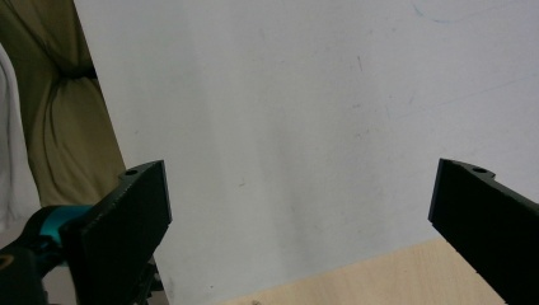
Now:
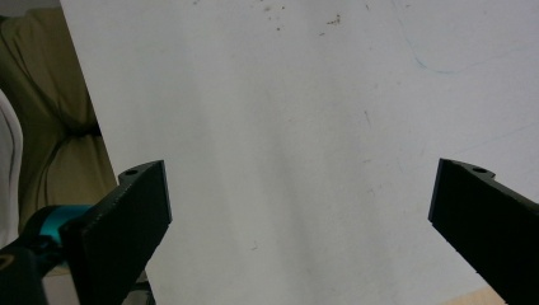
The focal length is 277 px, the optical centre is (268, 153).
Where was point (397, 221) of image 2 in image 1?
[381, 166]
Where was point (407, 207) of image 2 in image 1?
[392, 153]
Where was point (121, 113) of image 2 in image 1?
[114, 46]
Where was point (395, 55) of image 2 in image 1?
[393, 0]
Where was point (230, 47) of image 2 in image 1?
out of view
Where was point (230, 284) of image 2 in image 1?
[218, 217]
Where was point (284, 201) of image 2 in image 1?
[273, 141]
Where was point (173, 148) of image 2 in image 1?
[166, 83]
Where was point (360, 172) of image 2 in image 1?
[349, 116]
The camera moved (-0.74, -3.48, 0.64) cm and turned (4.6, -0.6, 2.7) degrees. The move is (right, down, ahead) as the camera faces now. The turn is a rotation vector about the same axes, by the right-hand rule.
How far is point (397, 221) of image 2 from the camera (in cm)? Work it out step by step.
Match in image 1: (381, 166)
Lens distortion: small
Without the rotation = (381, 166) rotated by (-4.6, 0.6, -2.7) degrees = (386, 183)
Parallax in y = 183 − 221 = -38 px
Pixels from centre = 183 − 153 = 30 px
Depth = (focal length × move down − pixels from centre × move ahead) / parallax = (277 × (-3.48) − 30 × 0.64) / (-38) = (-963.96 − 19.2) / (-38) = -983.16 / (-38) = 25.9 cm
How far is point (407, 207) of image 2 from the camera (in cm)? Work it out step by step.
Match in image 1: (392, 153)
Lens distortion: small
Without the rotation = (392, 153) rotated by (-4.6, 0.6, -2.7) degrees = (396, 169)
Parallax in y = 169 − 207 = -38 px
Pixels from centre = 169 − 153 = 16 px
Depth = (focal length × move down − pixels from centre × move ahead) / parallax = (277 × (-3.48) − 16 × 0.64) / (-38) = (-963.96 − 10.24) / (-38) = -974.2 / (-38) = 25.6 cm
